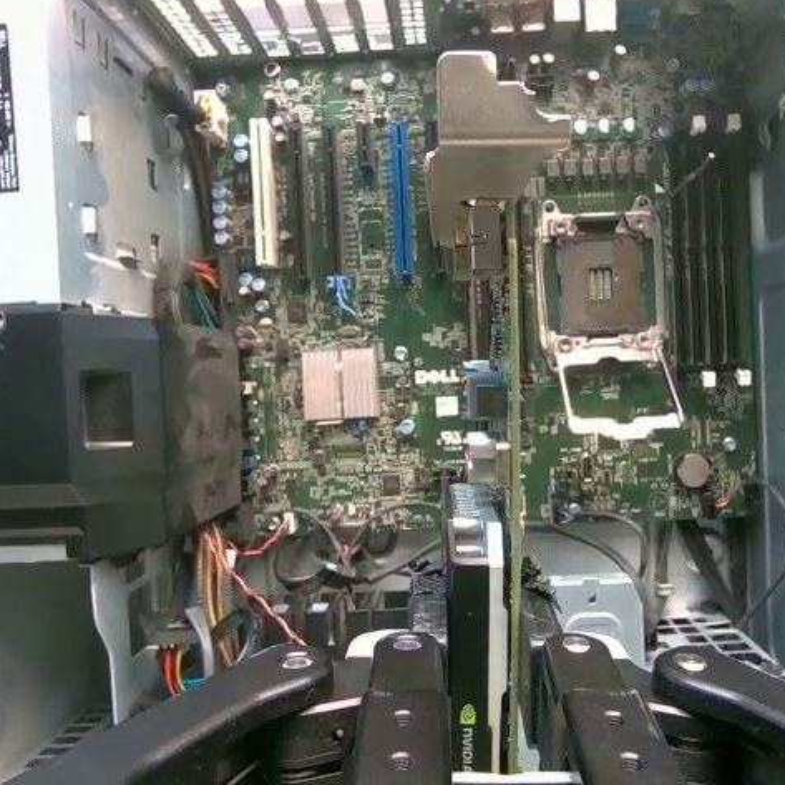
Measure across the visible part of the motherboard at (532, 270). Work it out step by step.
True span ≈ 30.2 cm
Endpoints: (240, 281), (746, 262)
Apparent span = √((746 − 240)² + (281 − 262)²) = 506 px
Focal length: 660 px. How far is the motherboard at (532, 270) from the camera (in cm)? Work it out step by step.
Distance = focal length × true span ÷ apparent span = 660 × 30.2 ÷ 506 = 39.4 cm
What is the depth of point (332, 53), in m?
0.386
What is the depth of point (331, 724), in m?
0.094
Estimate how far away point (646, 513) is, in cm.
39.5
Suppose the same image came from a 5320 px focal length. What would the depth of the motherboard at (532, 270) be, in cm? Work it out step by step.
Distance = focal length × true span ÷ apparent span = 5320 × 30.2 ÷ 506 = 317.5 cm
